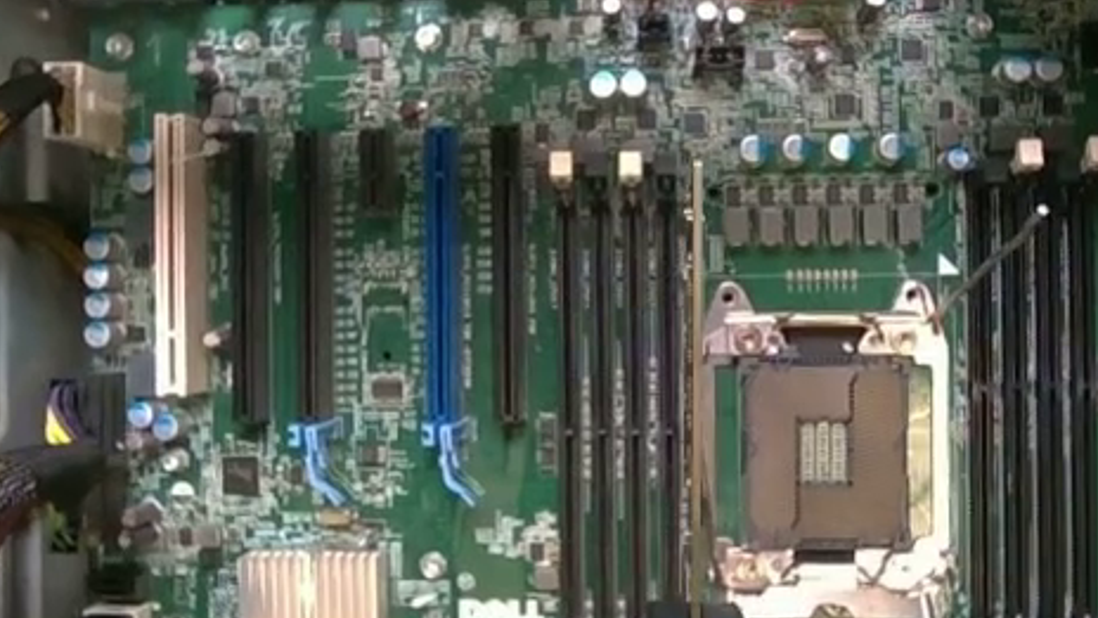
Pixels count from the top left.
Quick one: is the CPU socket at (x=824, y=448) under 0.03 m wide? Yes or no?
no
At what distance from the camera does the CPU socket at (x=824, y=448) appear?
approx. 28.7 cm
